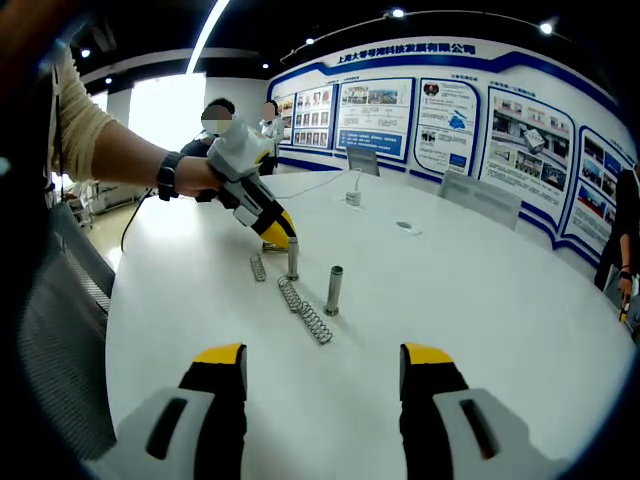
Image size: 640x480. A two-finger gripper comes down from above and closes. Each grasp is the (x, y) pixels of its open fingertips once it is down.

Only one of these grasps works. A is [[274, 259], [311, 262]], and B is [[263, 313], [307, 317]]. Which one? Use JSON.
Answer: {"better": "A", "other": "slips"}

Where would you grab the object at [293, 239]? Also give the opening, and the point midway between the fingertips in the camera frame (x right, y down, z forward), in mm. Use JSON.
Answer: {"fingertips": [[278, 266], [309, 263]], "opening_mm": 38, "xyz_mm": [-35, 21, 251]}

